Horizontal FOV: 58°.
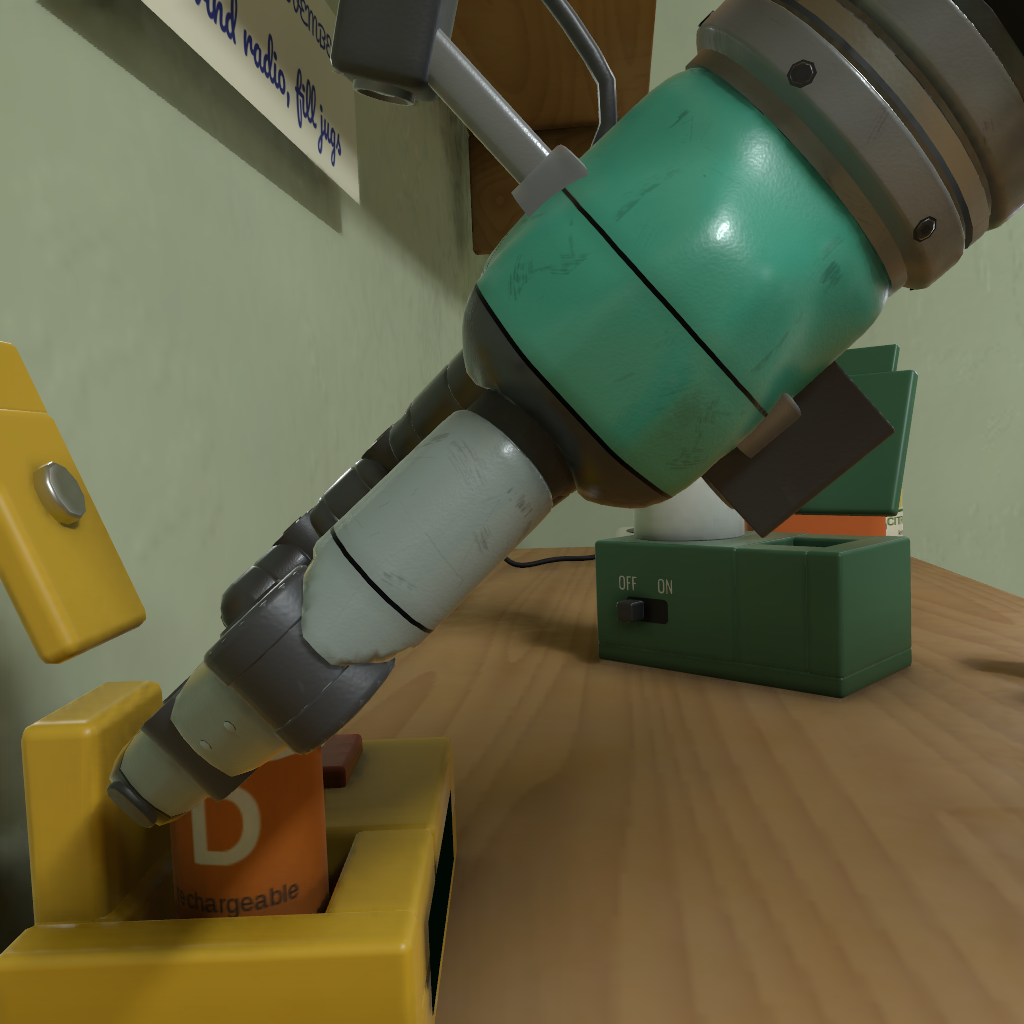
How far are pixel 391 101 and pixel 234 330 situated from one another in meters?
0.270

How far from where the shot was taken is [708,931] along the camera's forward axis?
25.1 cm

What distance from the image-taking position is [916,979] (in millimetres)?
225

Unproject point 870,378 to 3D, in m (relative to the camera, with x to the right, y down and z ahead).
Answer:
(0.217, -0.081, 0.561)

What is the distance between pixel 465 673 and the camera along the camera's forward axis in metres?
0.558

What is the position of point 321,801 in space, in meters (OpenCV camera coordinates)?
(-0.043, 0.065, 0.209)

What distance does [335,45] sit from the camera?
163 millimetres

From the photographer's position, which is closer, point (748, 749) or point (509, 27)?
point (748, 749)

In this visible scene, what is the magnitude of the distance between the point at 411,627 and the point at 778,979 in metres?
0.156

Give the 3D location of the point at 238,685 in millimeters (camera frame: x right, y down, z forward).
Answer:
(-39, 25, 132)

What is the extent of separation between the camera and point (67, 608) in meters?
0.189

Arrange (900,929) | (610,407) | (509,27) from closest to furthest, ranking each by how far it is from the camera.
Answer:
(610,407) < (900,929) < (509,27)

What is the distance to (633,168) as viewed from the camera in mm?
140

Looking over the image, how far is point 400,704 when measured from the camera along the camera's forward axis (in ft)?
1.620

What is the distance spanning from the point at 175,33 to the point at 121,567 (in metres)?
0.263

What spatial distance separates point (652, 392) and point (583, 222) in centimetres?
2.8

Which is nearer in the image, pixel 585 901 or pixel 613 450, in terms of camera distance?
pixel 613 450

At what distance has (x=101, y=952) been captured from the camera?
6.95 inches

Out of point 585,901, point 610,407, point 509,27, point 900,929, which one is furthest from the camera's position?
point 509,27

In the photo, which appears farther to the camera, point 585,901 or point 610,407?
point 585,901

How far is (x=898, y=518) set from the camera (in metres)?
0.939

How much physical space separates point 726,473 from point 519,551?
106.0 centimetres

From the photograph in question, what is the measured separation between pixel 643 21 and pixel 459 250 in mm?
342
